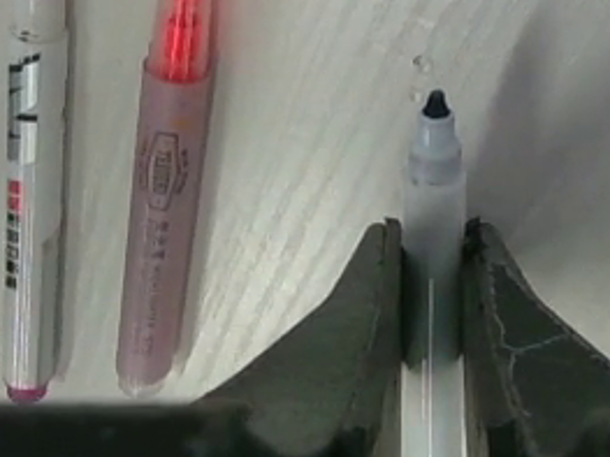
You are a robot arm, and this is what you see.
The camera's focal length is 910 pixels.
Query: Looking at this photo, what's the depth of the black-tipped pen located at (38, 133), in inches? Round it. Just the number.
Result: 7
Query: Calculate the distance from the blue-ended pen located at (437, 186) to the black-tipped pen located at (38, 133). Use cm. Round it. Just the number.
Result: 9
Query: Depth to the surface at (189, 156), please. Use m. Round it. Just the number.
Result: 0.16
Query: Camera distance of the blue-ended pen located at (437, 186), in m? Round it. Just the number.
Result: 0.12
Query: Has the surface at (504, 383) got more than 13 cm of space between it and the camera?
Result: Nope.
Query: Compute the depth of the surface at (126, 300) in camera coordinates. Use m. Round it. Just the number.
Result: 0.19
